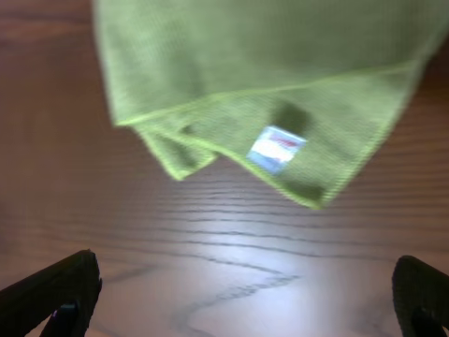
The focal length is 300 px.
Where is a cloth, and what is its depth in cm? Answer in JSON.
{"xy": [224, 68], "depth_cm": 14.3}
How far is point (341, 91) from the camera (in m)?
0.168
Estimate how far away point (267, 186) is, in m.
0.195
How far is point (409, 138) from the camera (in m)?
0.168
